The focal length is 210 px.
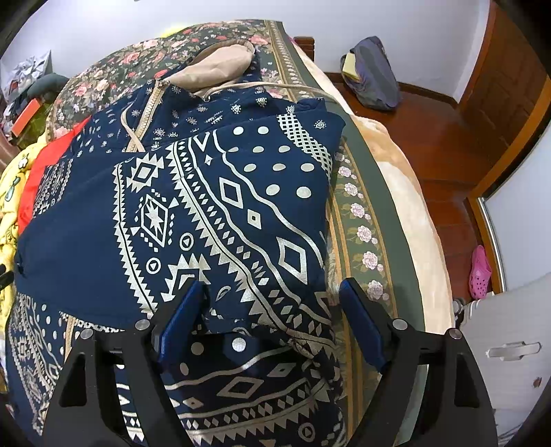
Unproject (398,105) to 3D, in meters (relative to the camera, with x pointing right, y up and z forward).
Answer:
(0.851, 0.803, 1.020)

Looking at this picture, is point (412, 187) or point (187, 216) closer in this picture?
point (187, 216)

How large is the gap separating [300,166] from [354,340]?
112mm

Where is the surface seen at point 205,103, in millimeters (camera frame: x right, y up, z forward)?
(-75, 148, 212)

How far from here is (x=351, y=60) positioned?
0.878 metres

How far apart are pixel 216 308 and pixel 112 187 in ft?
0.498

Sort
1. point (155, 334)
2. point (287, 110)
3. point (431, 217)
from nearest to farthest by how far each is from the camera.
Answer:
point (155, 334)
point (287, 110)
point (431, 217)

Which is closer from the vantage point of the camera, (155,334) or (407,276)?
(155,334)

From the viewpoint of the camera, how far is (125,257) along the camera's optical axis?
5.07 inches

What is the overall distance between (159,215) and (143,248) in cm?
2.6

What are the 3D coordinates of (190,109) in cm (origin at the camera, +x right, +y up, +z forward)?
(-9.0, 13.7, 20.6)

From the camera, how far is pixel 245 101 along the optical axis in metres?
0.177

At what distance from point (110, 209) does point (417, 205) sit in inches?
10.89

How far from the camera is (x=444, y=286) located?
0.430 ft

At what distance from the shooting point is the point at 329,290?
11.4cm

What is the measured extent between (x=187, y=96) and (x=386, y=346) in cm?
28.4

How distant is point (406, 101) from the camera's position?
104.5 cm

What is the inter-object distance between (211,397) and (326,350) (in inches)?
2.70

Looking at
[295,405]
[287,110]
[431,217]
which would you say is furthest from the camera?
[431,217]

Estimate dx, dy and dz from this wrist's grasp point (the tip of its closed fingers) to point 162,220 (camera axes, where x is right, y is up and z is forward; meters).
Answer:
(-0.075, 0.041, 0.005)

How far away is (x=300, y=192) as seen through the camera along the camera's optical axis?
124mm

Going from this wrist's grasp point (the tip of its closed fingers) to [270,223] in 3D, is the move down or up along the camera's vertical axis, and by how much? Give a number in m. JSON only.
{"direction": "up", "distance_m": 0.039}

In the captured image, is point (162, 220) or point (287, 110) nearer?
point (162, 220)

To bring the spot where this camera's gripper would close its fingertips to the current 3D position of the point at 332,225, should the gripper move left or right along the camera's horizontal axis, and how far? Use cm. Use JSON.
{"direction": "right", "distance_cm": 4.0}

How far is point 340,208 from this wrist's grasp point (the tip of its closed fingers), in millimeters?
69

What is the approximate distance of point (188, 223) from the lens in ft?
0.425

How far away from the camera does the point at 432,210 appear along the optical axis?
72.3 cm
